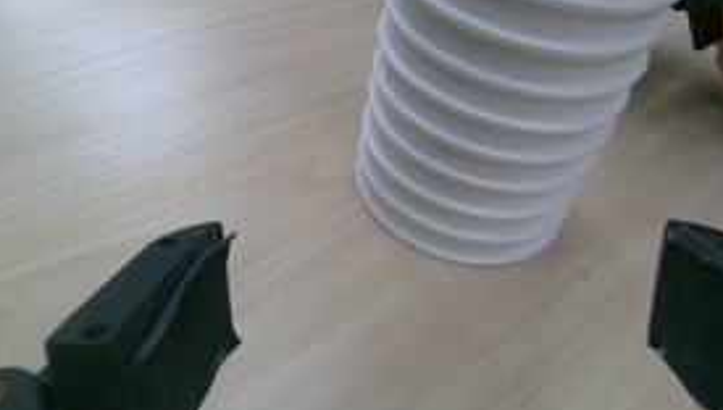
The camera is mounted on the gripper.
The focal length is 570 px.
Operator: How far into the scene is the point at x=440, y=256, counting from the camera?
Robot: 21.1 cm
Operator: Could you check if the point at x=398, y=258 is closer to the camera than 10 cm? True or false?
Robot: False
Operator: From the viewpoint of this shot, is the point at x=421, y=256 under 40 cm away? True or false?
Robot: True
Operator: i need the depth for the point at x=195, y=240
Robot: 9.1 cm
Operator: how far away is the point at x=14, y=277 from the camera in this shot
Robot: 18.5 cm
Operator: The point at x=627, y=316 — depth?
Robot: 20.7 cm
